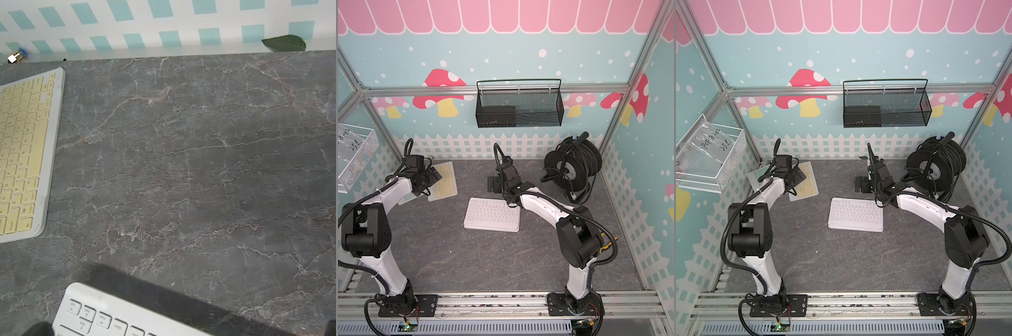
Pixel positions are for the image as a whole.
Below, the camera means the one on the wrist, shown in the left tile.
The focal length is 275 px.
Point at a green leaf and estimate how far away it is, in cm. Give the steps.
Position in the image: (282, 43)
Opposite edges: (263, 44), (305, 42)
Apparent size = √((305 - 263)² + (44 - 42)²) = 42 px
Real size ≈ 5.4 cm
Distance from the camera = focal length · real size / apparent size = 275 · 5.4 / 42 = 35.4 cm
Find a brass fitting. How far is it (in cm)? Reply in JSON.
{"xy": [13, 58], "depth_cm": 48.3}
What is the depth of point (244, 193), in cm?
28.1
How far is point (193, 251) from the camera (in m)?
0.271
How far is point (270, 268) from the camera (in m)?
0.248
